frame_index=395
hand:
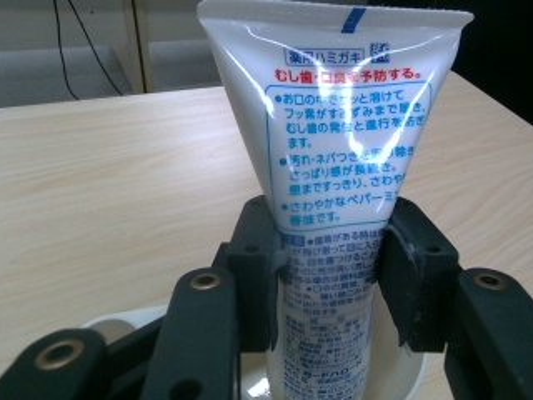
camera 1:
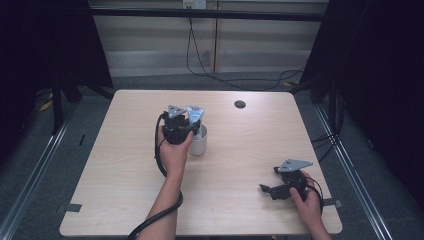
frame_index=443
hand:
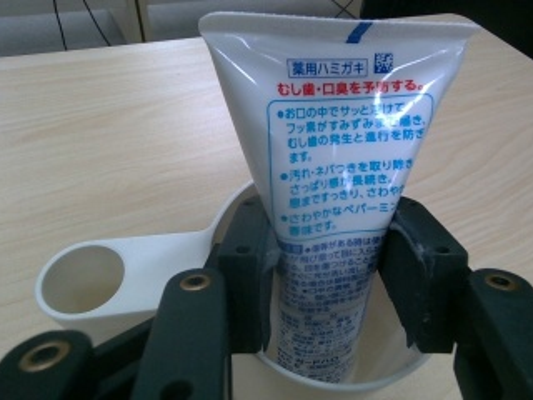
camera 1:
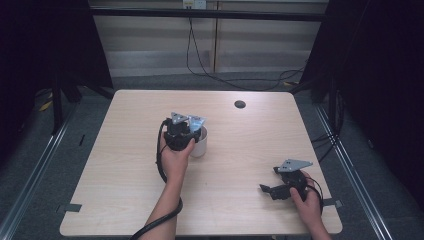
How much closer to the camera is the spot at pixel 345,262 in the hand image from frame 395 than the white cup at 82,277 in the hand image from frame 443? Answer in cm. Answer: 2.1 centimetres
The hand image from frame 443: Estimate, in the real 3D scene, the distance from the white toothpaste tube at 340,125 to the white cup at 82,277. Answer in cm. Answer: about 8.4 centimetres
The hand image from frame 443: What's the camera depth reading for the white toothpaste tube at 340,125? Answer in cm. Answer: about 7.7 centimetres
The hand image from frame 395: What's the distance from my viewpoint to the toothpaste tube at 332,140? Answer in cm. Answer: about 8.1 centimetres
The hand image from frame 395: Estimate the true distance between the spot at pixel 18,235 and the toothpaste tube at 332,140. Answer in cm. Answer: about 24.3 centimetres
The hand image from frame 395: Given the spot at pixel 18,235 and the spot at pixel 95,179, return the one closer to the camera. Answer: the spot at pixel 18,235
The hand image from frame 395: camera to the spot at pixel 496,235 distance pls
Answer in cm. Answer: about 29.2 centimetres
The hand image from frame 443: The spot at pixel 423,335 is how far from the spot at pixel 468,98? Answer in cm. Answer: about 34.9 centimetres
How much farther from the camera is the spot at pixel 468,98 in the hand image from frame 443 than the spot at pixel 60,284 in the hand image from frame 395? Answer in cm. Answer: 12.4 centimetres
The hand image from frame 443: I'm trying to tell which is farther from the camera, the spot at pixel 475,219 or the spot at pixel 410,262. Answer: the spot at pixel 475,219
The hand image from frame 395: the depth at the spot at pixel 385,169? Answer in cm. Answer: about 8.3 centimetres
